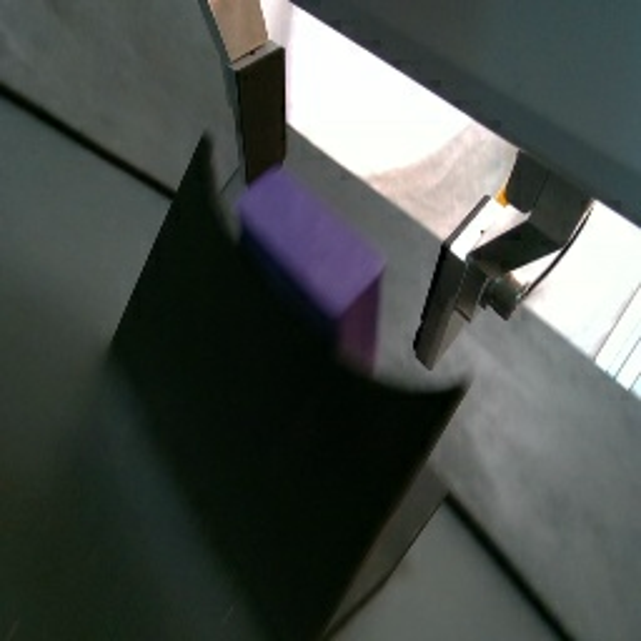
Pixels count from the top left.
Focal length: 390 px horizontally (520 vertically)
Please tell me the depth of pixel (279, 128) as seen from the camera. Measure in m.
0.146
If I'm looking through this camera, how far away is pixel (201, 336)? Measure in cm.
13.8
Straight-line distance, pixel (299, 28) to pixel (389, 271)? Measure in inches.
18.9
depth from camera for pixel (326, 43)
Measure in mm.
695
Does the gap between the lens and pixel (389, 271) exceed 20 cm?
Yes.
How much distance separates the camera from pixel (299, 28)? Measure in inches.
28.4
